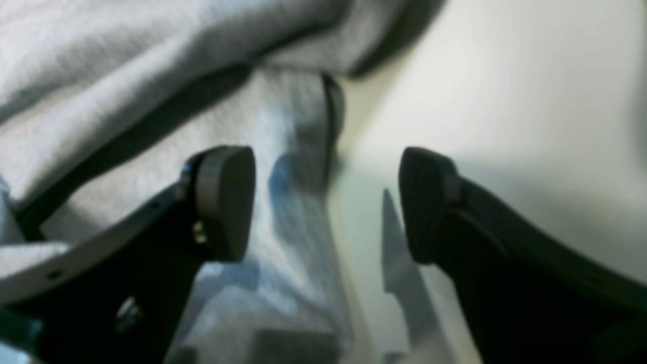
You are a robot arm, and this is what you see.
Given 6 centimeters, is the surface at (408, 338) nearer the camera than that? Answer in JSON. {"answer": false}
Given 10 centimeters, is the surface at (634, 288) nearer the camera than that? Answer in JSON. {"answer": true}
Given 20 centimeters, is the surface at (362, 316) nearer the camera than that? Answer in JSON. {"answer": true}
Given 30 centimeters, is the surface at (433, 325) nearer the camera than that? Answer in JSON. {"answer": true}
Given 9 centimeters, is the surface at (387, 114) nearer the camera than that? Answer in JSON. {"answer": false}
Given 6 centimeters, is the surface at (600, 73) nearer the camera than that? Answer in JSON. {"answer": false}
